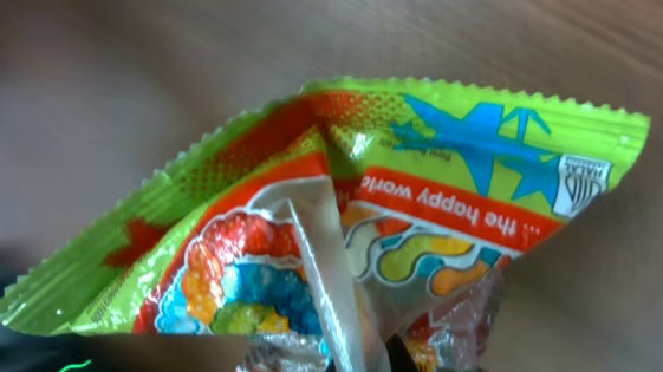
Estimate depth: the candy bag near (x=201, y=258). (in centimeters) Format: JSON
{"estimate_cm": 9.2}
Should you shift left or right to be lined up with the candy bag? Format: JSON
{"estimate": "left"}
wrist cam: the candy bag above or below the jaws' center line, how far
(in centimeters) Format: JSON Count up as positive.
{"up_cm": 2.3}
